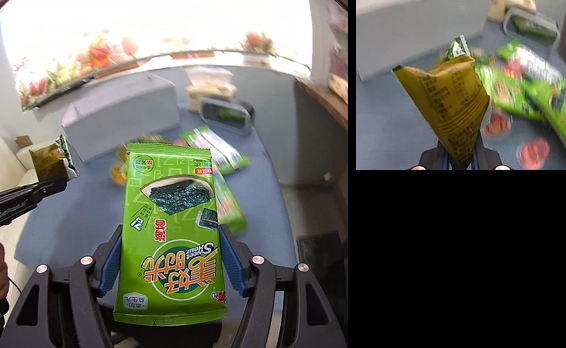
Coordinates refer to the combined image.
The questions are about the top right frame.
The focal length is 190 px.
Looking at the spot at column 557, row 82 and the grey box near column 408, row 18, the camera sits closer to the grey box near column 408, row 18.
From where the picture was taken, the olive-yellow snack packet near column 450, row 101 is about 0.077 m away.
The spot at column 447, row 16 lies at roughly 0.313 m from the camera.
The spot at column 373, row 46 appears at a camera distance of 0.246 m.
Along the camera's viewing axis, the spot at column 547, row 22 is 0.392 m out.
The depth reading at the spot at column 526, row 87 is 0.285 m.
